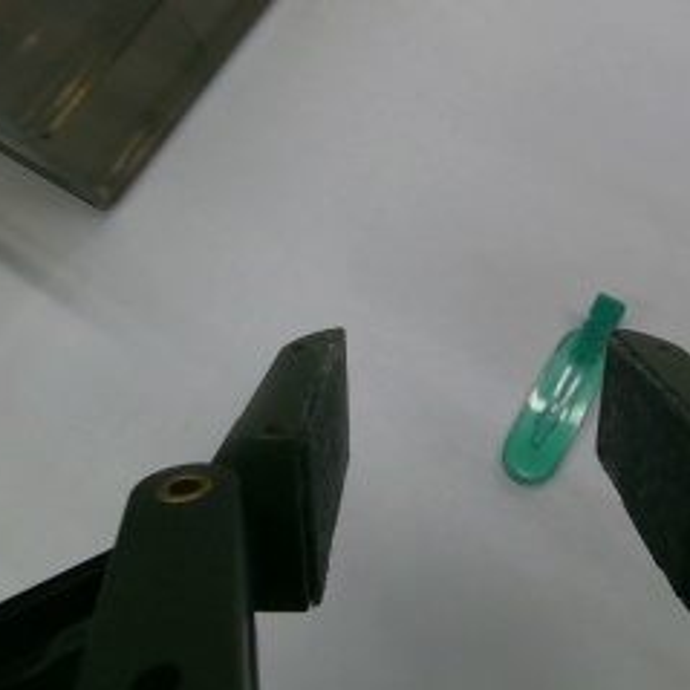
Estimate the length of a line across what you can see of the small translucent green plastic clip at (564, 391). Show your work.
True span ≈ 5.7 cm
Opposite edges: (516, 481), (615, 298)
Span in the image = sqrt((615 - 516)^2 + (481 - 298)^2) = 208 px
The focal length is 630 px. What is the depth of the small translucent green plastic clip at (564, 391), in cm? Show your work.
Depth = focal length * true span / span in the image = 630 * 5.7 / 208 = 17.3 cm
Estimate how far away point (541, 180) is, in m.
0.190
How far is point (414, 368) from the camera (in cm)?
17.8
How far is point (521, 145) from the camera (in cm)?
19.4
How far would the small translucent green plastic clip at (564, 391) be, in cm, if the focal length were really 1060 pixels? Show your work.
Depth = focal length * true span / span in the image = 1060 * 5.7 / 208 = 29.0 cm
